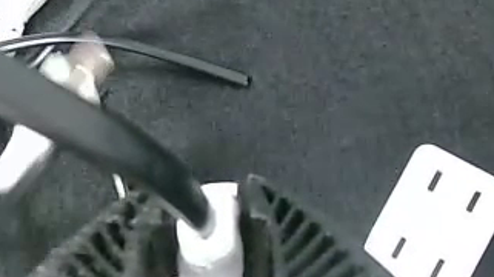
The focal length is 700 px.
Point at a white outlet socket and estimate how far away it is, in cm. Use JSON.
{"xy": [442, 214], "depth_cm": 19.2}
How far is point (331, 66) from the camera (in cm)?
23.6
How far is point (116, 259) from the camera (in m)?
0.11
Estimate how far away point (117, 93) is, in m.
0.25
